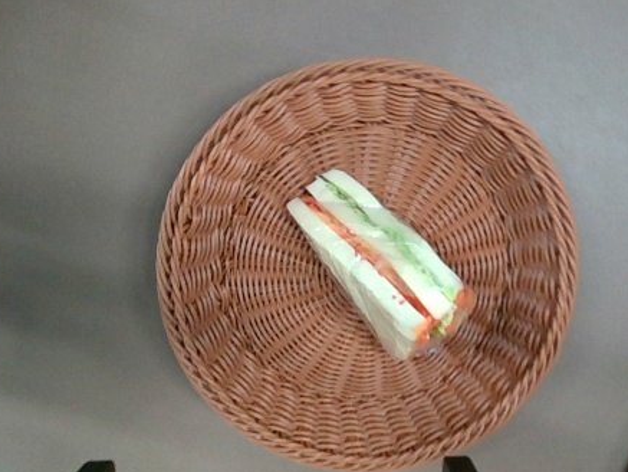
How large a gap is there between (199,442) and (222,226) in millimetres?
190

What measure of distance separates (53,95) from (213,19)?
128 millimetres

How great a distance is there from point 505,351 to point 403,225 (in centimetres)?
14.3

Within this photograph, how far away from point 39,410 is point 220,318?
18.2cm

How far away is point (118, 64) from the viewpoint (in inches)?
16.47

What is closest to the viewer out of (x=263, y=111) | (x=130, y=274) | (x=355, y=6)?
(x=263, y=111)

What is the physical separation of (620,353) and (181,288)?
1.172 feet

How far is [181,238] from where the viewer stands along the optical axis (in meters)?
0.383

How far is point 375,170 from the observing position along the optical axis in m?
0.412

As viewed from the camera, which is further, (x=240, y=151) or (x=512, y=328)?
(x=512, y=328)

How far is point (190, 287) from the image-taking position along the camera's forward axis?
399 mm

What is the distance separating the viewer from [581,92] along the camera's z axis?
0.411 meters

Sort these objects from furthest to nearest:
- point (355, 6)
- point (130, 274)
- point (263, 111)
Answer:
point (130, 274) > point (355, 6) > point (263, 111)

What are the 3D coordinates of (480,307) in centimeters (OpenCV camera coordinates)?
(13.0, 5.6, 42.5)

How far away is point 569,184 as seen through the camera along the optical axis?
42.3 centimetres

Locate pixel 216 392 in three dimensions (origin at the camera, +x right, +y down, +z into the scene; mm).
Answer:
(-70, 112, 395)

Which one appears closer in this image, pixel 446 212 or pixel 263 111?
pixel 263 111

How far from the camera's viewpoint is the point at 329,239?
0.366 m

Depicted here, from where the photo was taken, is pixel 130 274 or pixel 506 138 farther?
pixel 130 274

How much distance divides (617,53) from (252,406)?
0.374 metres

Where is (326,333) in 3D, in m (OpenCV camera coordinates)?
(0.010, 0.075, 0.427)

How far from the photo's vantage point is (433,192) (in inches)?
16.20

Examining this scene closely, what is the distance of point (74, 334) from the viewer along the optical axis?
0.453 m
